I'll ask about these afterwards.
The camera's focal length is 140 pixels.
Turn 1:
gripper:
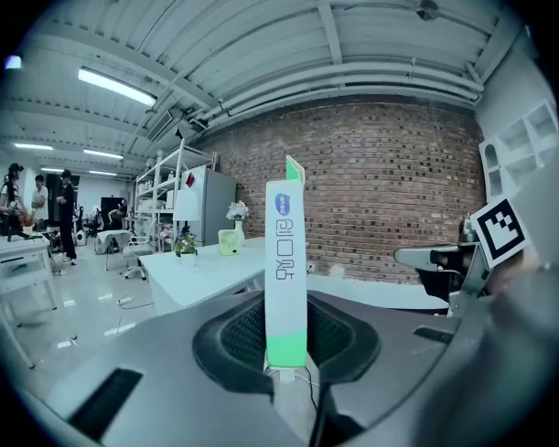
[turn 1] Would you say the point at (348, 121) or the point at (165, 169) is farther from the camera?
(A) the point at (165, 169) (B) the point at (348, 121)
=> A
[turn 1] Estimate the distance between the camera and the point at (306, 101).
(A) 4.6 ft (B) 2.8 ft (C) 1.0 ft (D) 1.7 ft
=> A
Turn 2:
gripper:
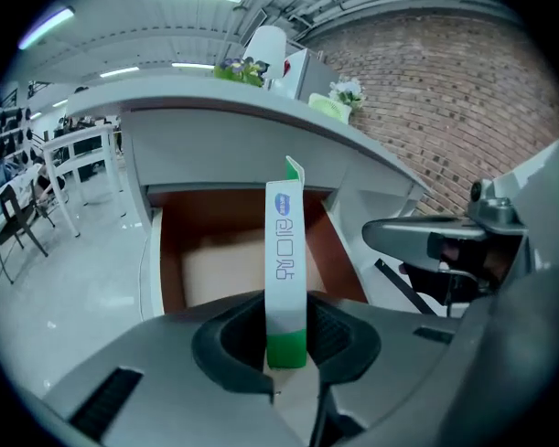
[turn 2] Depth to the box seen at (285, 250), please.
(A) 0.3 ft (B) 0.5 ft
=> A
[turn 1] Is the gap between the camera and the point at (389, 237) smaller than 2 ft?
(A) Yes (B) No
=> B
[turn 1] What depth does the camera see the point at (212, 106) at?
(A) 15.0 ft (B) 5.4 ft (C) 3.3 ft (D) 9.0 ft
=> B
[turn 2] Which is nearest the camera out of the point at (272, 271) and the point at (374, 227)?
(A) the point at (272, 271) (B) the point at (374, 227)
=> A
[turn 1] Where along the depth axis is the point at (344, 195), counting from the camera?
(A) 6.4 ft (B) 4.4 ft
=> B
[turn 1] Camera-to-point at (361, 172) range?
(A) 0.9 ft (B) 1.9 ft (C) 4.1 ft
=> C
